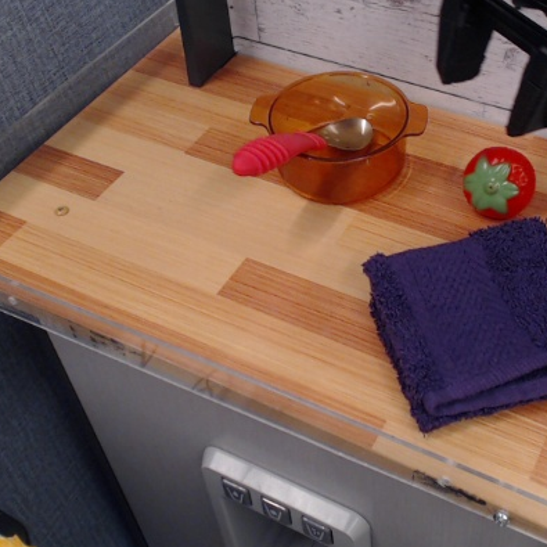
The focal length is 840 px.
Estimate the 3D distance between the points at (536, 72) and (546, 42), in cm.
1.6
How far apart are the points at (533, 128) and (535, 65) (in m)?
0.04
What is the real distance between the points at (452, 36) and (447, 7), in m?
0.01
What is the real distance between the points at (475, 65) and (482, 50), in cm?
0.9
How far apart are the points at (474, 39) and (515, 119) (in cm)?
5.6
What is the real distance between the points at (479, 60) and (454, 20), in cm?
3.6
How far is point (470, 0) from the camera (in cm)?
41.1
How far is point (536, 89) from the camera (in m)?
0.38
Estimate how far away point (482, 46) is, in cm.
43.9
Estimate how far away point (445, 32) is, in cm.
42.5
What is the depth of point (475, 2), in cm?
41.4
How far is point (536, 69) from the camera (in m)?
0.38
